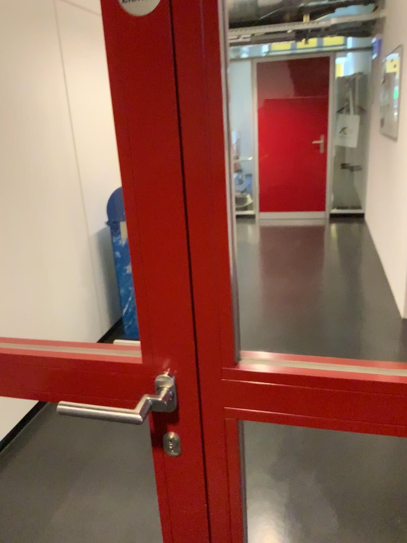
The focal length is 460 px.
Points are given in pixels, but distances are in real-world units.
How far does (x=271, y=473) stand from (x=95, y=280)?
172 cm

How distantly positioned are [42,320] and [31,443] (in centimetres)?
63

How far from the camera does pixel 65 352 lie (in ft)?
2.53

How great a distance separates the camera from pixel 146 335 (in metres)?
0.71

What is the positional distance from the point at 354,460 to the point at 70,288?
70.9 inches

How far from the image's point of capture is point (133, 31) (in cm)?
56

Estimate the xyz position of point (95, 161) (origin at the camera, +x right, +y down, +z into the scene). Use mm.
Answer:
(-717, -715, 2996)

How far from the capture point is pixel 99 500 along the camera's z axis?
1867mm

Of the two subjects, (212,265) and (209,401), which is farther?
(209,401)

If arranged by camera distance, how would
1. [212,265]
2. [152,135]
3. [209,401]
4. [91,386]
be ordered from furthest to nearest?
[91,386] → [209,401] → [212,265] → [152,135]

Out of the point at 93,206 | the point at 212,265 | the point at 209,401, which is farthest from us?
the point at 93,206

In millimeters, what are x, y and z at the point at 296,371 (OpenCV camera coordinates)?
(140, 153, 687)

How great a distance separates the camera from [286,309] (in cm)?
158

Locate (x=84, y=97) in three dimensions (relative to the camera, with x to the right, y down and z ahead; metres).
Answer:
(-0.75, -1.08, 2.85)

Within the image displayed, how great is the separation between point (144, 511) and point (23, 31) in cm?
228

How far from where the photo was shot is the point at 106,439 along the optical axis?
222 centimetres

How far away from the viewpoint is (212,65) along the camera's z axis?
0.56 meters

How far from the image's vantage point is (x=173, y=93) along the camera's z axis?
58 cm

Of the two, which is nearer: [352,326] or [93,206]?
[352,326]

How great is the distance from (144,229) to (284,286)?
0.99 metres

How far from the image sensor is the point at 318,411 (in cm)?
68

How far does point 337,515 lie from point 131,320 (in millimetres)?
1919

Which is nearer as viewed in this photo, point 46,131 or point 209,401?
point 209,401
